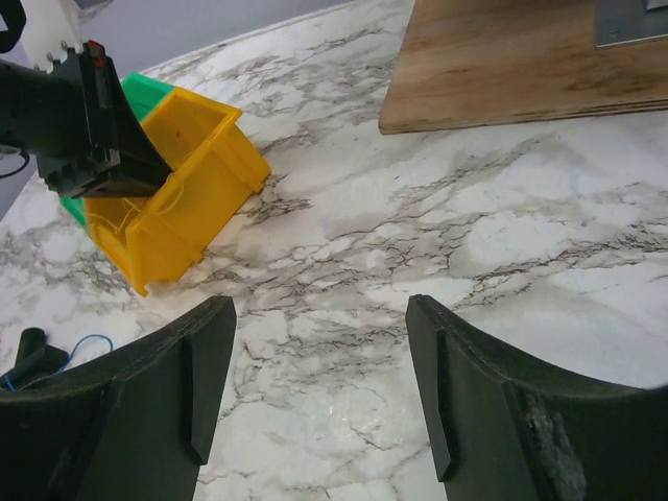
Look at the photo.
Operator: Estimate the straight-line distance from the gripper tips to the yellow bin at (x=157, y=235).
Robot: Around 0.256 meters to the yellow bin.
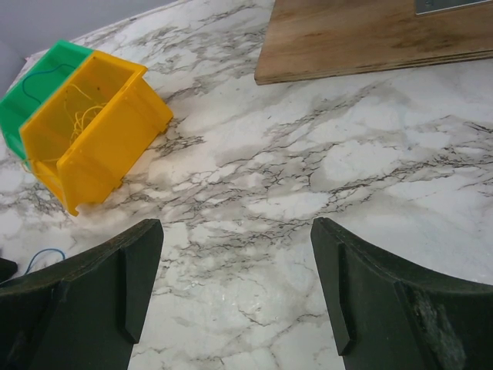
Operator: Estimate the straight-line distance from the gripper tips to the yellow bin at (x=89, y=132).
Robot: Around 0.246 meters to the yellow bin.
